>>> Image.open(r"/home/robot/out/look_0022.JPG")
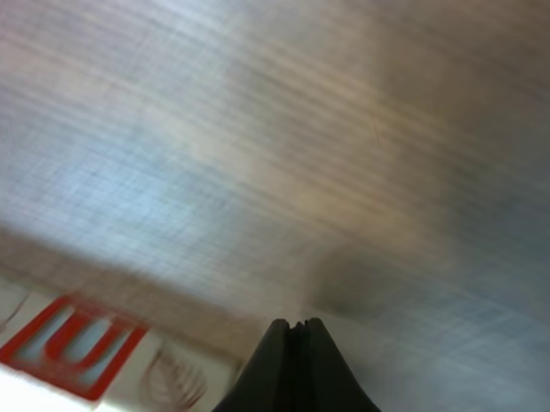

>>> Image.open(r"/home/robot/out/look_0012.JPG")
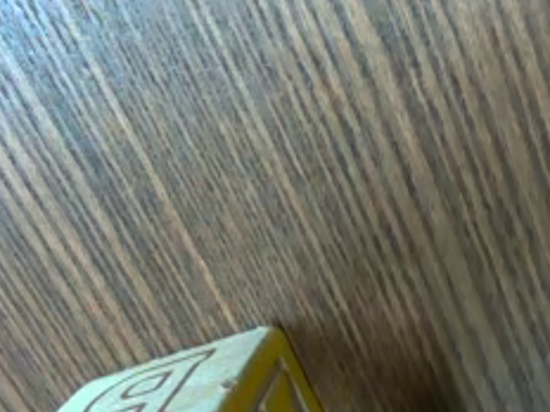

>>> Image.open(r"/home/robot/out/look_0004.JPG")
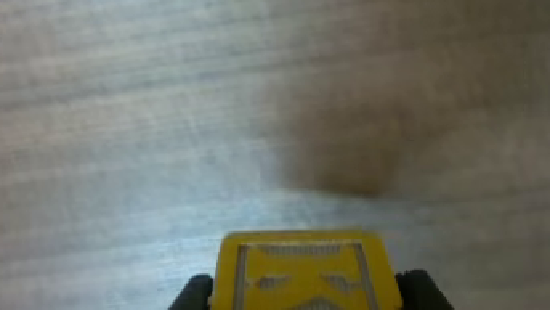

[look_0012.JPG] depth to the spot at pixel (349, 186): 9.6 cm
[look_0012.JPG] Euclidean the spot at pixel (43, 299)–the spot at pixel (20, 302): 0.4 cm
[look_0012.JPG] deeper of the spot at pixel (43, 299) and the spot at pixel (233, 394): the spot at pixel (43, 299)
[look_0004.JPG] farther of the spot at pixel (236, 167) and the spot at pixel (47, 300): the spot at pixel (47, 300)
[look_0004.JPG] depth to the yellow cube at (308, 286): 8.9 cm
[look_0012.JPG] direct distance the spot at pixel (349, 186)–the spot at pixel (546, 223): 2.5 cm
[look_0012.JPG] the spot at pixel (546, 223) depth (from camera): 9.0 cm
